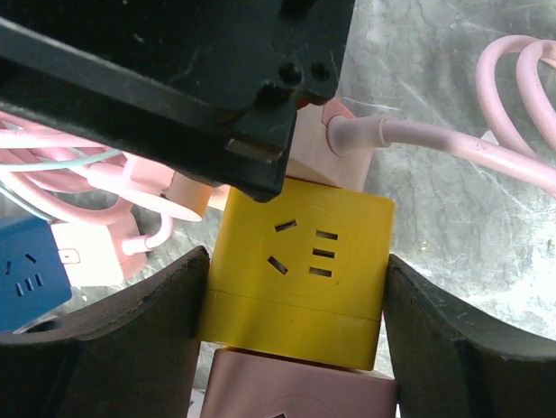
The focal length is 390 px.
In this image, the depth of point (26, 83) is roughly 0.07 meters.
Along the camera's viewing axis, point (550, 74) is 0.17 meters out.
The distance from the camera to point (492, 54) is 0.16 meters.
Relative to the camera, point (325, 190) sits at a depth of 0.13 meters.
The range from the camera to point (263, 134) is 0.06 meters.
